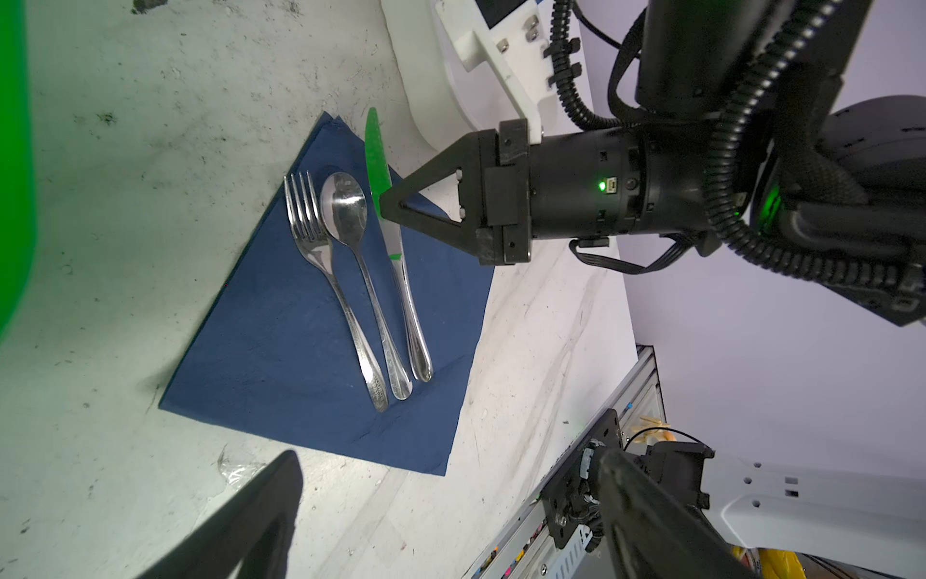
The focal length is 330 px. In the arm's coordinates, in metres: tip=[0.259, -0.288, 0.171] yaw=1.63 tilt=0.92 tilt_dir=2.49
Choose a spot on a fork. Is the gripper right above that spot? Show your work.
Fork: at (310, 234)
Going straight down, the gripper lands at: (292, 407)
Error right in the picture ≈ 0.001 m
Error up in the picture ≈ 0.105 m
Picture right, in the arm's axes = (cos(yaw), sin(yaw)) = (cos(1.63), sin(1.63)) = (-0.059, 0.998)
Picture up, in the arm's axes = (-sin(yaw), cos(yaw)) = (-0.998, -0.059)
Move = error right × picture right + error up × picture up = 0.001 × (-0.059, 0.998) + 0.105 × (-0.998, -0.059) = (-0.105, -0.005) m
Target = tip + move = (0.259, -0.288) + (-0.105, -0.005) = (0.154, -0.293) m
Distance to move = √((-0.105)² + (-0.005)²) = 0.105 m
Lined up (within 0.02 m)? 0.105 ≥ 0.02, so no
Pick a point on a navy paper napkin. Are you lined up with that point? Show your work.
Navy paper napkin: at (268, 377)
Going straight down, the gripper lands at: (292, 407)
Error right in the picture ≈ -0.016 m
Error up in the picture ≈ 0.018 m
Picture right, in the arm's axes = (cos(yaw), sin(yaw)) = (cos(1.63), sin(1.63)) = (-0.059, 0.998)
Picture up, in the arm's axes = (-sin(yaw), cos(yaw)) = (-0.998, -0.059)
Move = error right × picture right + error up × picture up = -0.016 × (-0.059, 0.998) + 0.018 × (-0.998, -0.059) = (-0.017, -0.017) m
Target = tip + move = (0.259, -0.288) + (-0.017, -0.017) = (0.242, -0.305) m
Distance to move = √((-0.017)² + (-0.017)²) = 0.024 m
Lined up (within 0.02 m)? 0.024 ≥ 0.02, so no
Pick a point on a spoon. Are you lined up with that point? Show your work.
Spoon: at (342, 199)
Going straight down, the gripper lands at: (292, 407)
Error right in the picture ≈ 0.018 m
Error up in the picture ≈ 0.129 m
Picture right, in the arm's axes = (cos(yaw), sin(yaw)) = (cos(1.63), sin(1.63)) = (-0.059, 0.998)
Picture up, in the arm's axes = (-sin(yaw), cos(yaw)) = (-0.998, -0.059)
Move = error right × picture right + error up × picture up = 0.018 × (-0.059, 0.998) + 0.129 × (-0.998, -0.059) = (-0.130, 0.010) m
Target = tip + move = (0.259, -0.288) + (-0.130, 0.010) = (0.129, -0.278) m
Distance to move = √((-0.130)² + 0.010²) = 0.130 m
Lined up (within 0.02 m)? 0.130 ≥ 0.02, so no
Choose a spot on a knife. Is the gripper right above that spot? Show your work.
Knife: at (377, 170)
Going straight down, the gripper lands at: (292, 407)
Error right in the picture ≈ 0.035 m
Error up in the picture ≈ 0.150 m
Picture right, in the arm's axes = (cos(yaw), sin(yaw)) = (cos(1.63), sin(1.63)) = (-0.059, 0.998)
Picture up, in the arm's axes = (-sin(yaw), cos(yaw)) = (-0.998, -0.059)
Move = error right × picture right + error up × picture up = 0.035 × (-0.059, 0.998) + 0.150 × (-0.998, -0.059) = (-0.152, 0.026) m
Target = tip + move = (0.259, -0.288) + (-0.152, 0.026) = (0.107, -0.262) m
Distance to move = √((-0.152)² + 0.026²) = 0.154 m
Lined up (within 0.02 m)? 0.154 ≥ 0.02, so no
